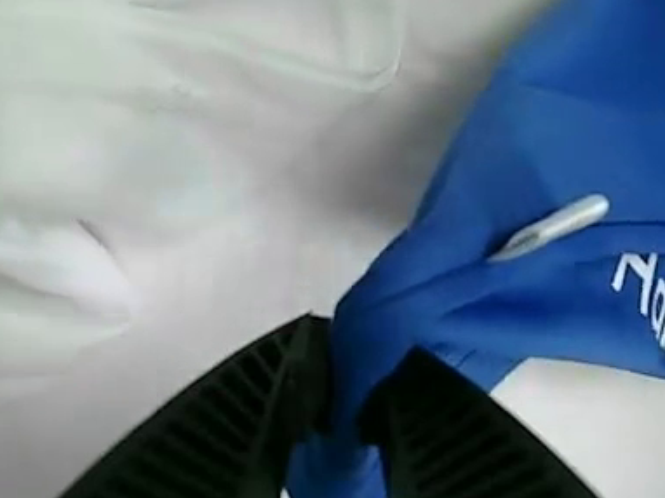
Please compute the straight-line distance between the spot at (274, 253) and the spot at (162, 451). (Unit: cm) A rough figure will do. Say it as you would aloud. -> Fifteen centimetres.
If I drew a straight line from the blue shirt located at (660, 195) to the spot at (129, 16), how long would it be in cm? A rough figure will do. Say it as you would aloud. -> Fourteen centimetres.
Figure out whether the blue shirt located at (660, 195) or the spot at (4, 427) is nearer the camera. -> The blue shirt located at (660, 195).
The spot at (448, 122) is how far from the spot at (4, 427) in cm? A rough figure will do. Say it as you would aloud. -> Eighteen centimetres.
